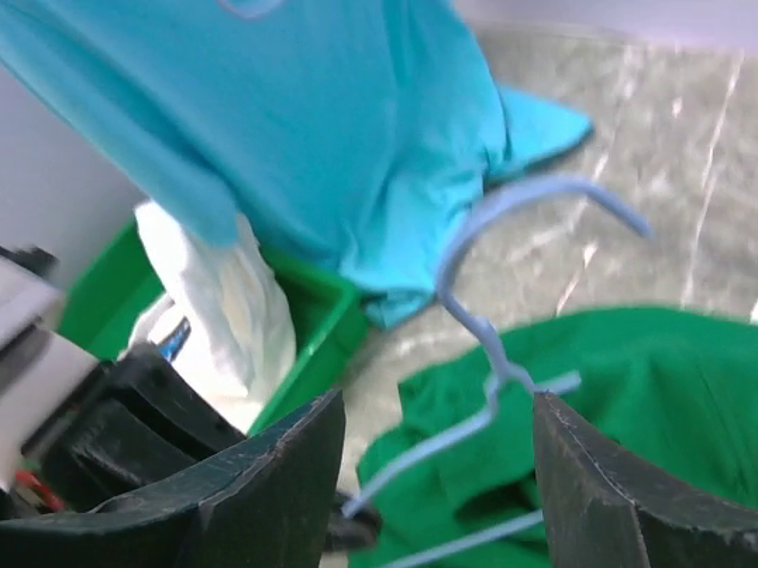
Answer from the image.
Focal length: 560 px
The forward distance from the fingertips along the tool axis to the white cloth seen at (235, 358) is eight inches.
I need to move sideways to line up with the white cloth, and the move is seven inches left.
